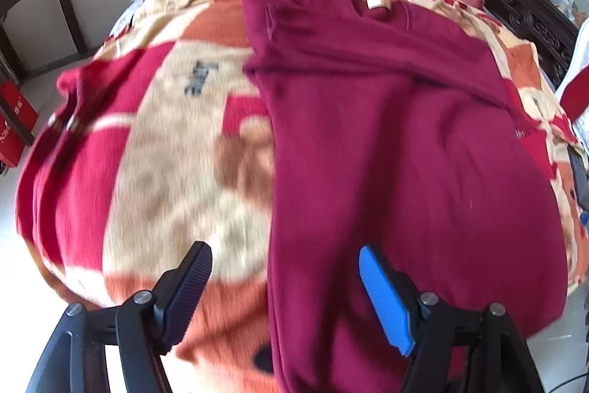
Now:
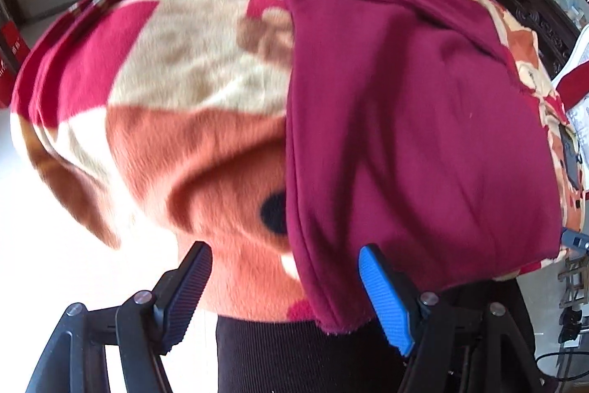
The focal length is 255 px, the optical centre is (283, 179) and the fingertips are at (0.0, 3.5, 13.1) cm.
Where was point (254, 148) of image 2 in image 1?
[239, 322]
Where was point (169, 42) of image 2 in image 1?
[146, 188]
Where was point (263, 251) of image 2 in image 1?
[260, 380]
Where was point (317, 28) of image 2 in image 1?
[299, 136]
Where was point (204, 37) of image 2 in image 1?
[181, 174]
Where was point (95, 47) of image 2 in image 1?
[77, 191]
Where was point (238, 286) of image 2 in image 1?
out of view
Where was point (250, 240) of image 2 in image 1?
[248, 372]
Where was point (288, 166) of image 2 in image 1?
[271, 322]
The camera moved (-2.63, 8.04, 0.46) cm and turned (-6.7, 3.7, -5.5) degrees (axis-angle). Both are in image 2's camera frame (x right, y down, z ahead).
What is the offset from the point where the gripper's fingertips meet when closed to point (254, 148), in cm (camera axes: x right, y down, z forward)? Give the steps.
Same point in image 1: (239, 322)
Lens distortion: too large to triangulate
Estimated depth ≈ 13.9 cm
Right of the camera = (x − centre x) × depth ÷ focal length = (254 − 283) × 13.9 ÷ 255 = -1.6 cm
Down from the camera = (y − centre y) × depth ÷ focal length = (148 − 179) × 13.9 ÷ 255 = -1.7 cm
Offset = (right, down, depth) − fingertips = (-1.6, -1.7, 13.9) − (0.0, 3.5, 13.1) = (-1.6, -5.2, 0.8) cm
If I closed now, would that point be between the fingertips? no
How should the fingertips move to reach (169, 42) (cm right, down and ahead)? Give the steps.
Same point in image 1: (146, 188)
Lens distortion: too large to triangulate
Estimated depth ≈ 15.8 cm
Right of the camera ≈ -8.6 cm
Down from the camera ≈ -10.3 cm
Offset = (right, down, depth) − fingertips = (-8.6, -10.3, 15.8) − (0.0, 3.5, 13.1) = (-8.6, -13.8, 2.7) cm
If I closed now, would that point be between the fingertips? no
